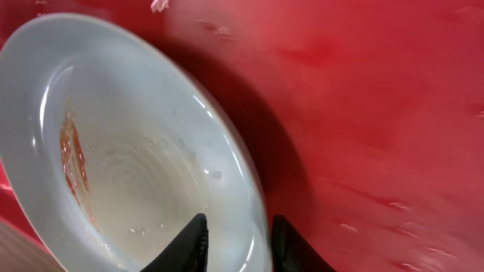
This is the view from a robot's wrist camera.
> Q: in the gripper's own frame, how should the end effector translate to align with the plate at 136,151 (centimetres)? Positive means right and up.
[-5.3, 1.1]
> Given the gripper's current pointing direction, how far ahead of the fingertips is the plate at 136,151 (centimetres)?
3.8
